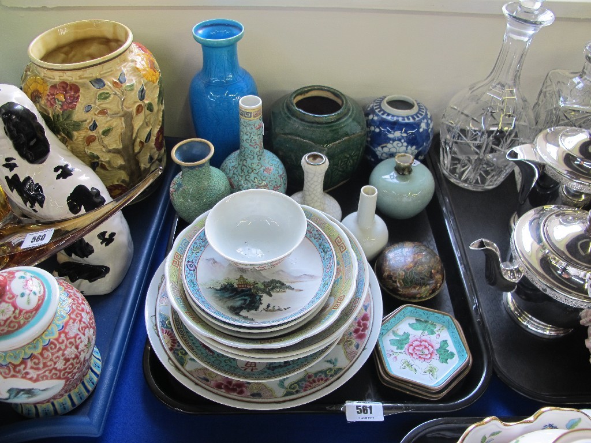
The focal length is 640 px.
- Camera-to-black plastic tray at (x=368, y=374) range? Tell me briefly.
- Maybe 0.831 meters.
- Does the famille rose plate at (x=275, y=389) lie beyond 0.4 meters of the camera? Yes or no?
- yes
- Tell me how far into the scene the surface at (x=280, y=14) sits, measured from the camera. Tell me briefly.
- 1.014 meters or so.
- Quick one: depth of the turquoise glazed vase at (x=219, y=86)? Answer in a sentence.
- The turquoise glazed vase at (x=219, y=86) sits about 0.960 meters away.
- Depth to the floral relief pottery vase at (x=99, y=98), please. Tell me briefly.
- Depth: 0.851 meters.
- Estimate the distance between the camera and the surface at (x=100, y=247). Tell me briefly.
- About 0.862 meters from the camera.
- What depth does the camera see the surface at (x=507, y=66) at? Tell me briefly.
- Roughly 0.966 meters.
